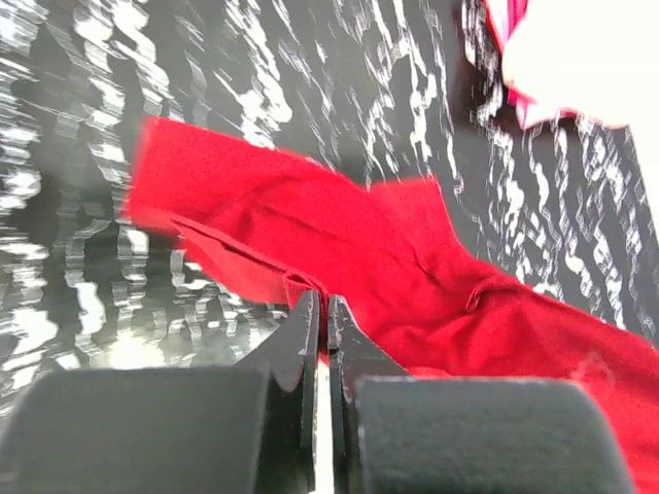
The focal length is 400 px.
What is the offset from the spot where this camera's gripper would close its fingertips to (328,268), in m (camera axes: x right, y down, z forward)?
(0.000, -0.002, 0.259)

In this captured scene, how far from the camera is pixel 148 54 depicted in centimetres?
45.1

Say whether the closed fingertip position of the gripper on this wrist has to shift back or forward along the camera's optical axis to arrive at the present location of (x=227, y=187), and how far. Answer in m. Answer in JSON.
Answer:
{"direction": "forward", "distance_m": 0.255}

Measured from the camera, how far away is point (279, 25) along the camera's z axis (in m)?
0.50

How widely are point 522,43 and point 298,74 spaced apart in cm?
28.0

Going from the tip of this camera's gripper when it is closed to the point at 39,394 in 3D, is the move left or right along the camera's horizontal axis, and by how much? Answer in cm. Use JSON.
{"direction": "left", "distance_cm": 2.2}

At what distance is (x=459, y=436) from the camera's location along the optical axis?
0.118 ft

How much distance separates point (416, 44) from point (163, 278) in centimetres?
44.7

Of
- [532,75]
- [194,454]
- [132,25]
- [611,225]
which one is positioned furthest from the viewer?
[611,225]

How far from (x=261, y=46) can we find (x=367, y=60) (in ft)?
0.45

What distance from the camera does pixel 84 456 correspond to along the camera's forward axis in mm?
30

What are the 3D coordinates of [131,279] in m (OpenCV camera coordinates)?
(-0.212, 0.030, 0.423)

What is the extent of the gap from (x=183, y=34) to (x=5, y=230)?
0.29 m

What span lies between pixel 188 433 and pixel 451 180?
545 millimetres

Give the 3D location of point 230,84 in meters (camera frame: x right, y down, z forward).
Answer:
(-0.119, -0.196, 0.472)

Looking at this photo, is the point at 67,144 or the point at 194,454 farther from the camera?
the point at 67,144

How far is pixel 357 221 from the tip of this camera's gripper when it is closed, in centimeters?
28.2

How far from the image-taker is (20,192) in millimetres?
403

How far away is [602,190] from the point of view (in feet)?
2.00

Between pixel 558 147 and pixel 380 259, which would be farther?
pixel 558 147

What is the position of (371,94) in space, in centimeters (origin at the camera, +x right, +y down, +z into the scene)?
(5.2, -20.4, 52.0)

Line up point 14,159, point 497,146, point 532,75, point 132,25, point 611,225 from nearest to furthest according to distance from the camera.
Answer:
point 14,159 → point 132,25 → point 532,75 → point 497,146 → point 611,225

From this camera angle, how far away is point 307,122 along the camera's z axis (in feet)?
1.62

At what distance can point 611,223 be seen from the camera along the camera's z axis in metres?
0.61

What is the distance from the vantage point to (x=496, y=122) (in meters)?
0.57

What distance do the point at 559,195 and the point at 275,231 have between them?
440 millimetres

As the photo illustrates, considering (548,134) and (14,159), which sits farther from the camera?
(548,134)
